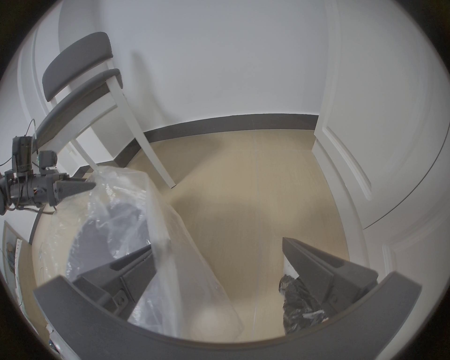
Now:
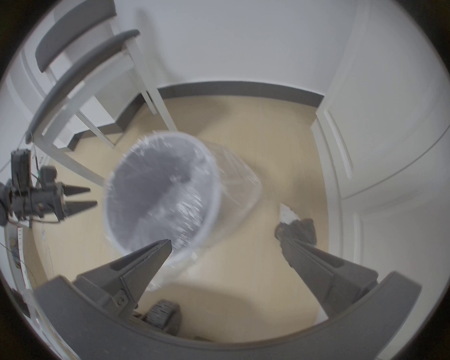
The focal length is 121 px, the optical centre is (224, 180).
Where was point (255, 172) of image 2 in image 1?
[251, 210]
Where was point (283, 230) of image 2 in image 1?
[288, 284]
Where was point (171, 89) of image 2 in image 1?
[168, 130]
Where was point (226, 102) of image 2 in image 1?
[220, 138]
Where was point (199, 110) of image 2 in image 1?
[193, 148]
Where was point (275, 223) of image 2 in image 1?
[279, 276]
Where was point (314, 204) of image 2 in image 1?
[329, 240]
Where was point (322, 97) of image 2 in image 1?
[317, 117]
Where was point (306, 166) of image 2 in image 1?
[313, 195]
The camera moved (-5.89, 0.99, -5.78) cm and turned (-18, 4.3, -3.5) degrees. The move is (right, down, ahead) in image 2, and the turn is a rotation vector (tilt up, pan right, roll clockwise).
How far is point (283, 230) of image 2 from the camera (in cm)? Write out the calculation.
Same point in image 1: (288, 284)
Lens distortion: too large to triangulate
Estimated depth: about 27.8 cm
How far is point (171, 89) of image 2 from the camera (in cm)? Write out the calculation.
Same point in image 1: (168, 130)
Lens distortion: too large to triangulate
Estimated depth: about 60.8 cm
